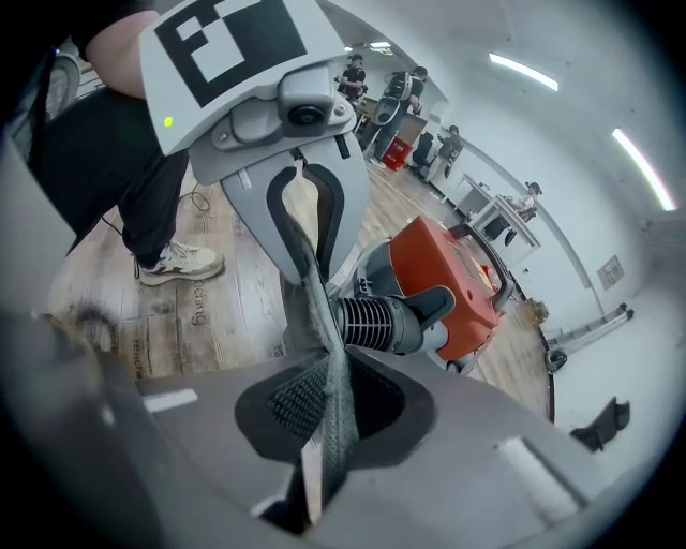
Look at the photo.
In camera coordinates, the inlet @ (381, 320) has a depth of 13.1 centimeters.
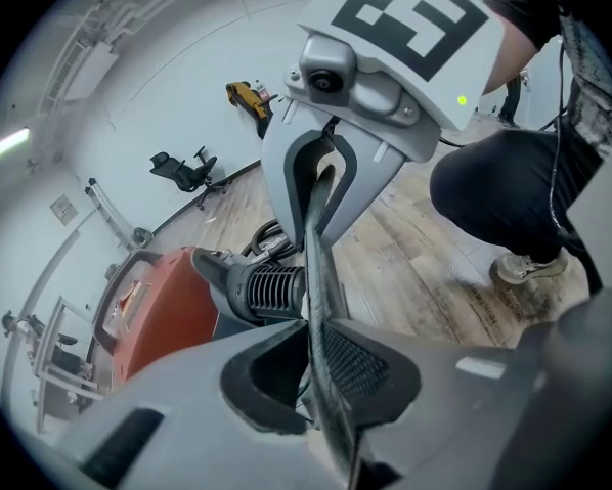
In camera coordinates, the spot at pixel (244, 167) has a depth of 227.7 centimeters.
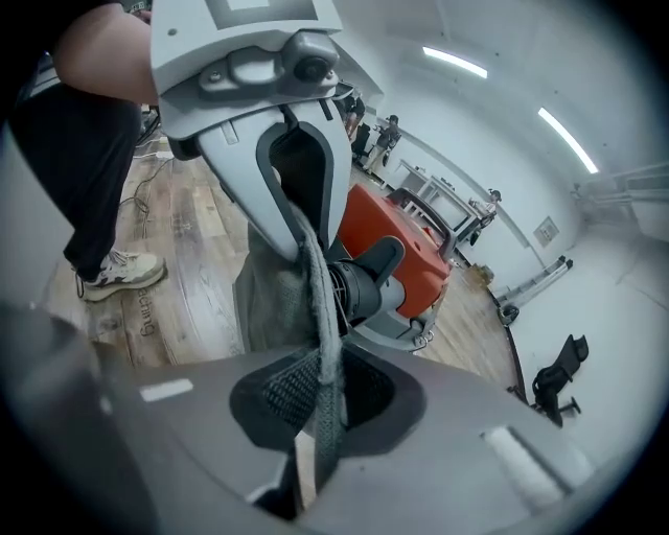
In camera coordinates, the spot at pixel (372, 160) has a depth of 367.7 centimeters.
